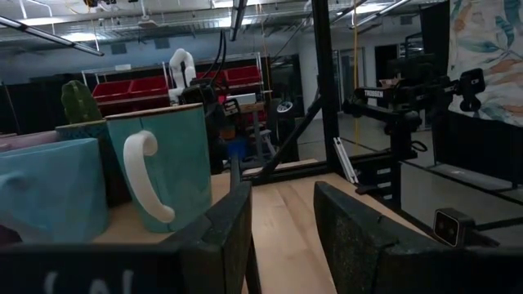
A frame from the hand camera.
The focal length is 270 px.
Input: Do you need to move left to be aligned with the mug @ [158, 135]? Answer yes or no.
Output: yes
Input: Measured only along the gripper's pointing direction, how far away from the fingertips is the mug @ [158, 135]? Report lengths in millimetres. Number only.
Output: 126
